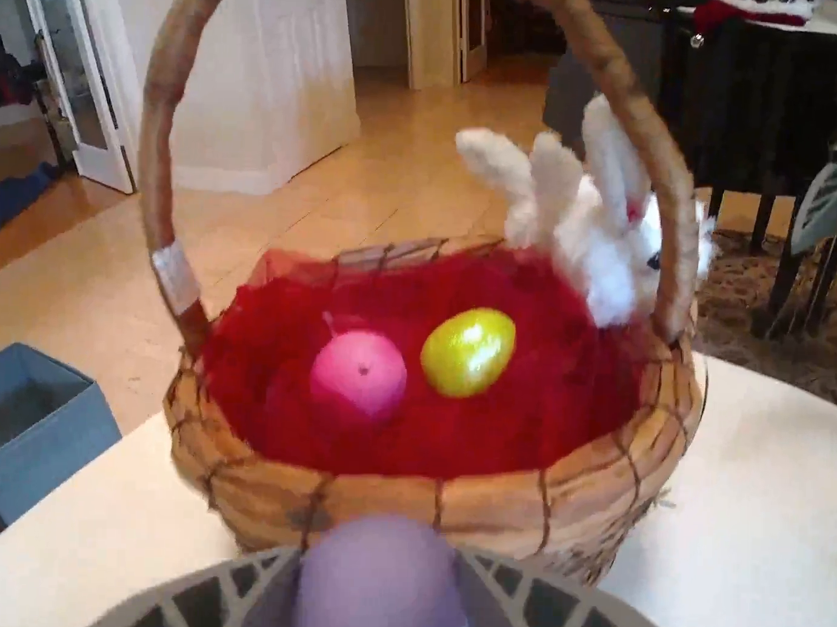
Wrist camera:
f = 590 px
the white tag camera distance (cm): 26
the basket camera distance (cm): 19
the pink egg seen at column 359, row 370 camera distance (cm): 23
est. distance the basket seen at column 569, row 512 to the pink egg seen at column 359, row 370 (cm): 9
